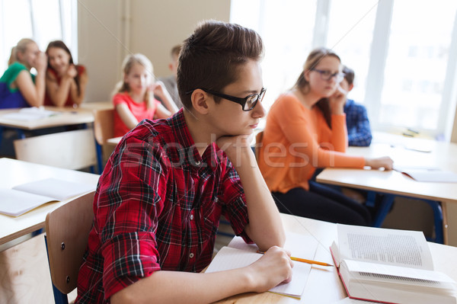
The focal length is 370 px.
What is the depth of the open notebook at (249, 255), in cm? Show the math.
Opposite edges: (217, 252), (308, 278)
True size ≈ 24.9 cm
Size in the image = sqrt((308 - 217)^2 + (278 - 252)^2) = 95 px
Distance = focal length * true size / size in the image = 370 * 24.9 / 95 = 97.0 cm
